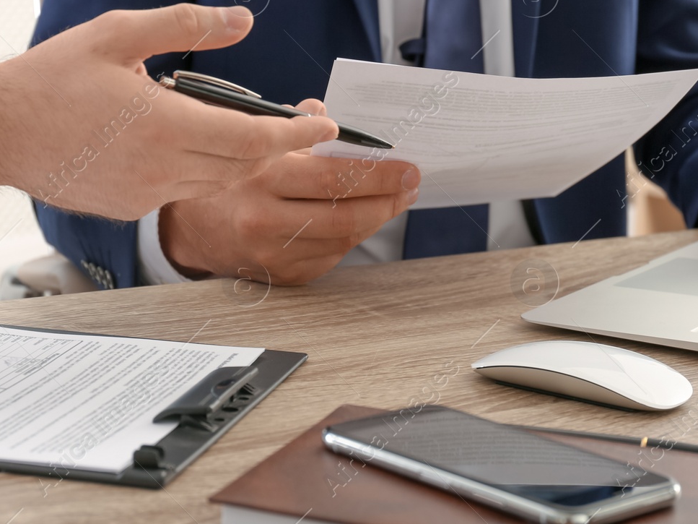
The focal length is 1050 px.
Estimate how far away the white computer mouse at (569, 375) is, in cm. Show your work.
Opposite edges: (490, 354), (690, 397)
Real size ~ 12.9 cm
Size in the image = sqrt((690 - 490)**2 + (397 - 354)**2) = 205 px
Distance from the camera = focal length * real size / size in the image = 1050 * 12.9 / 205 = 66.1 cm
